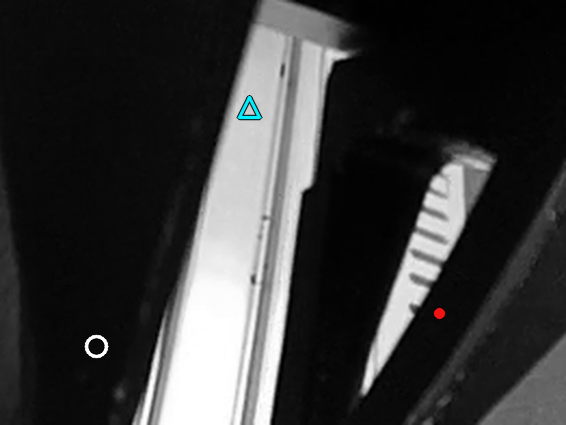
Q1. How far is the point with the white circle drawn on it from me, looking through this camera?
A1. 2.3 in

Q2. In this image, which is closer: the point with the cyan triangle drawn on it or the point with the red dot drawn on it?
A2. the point with the red dot drawn on it

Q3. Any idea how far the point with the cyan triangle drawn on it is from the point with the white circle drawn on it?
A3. 9.0 in

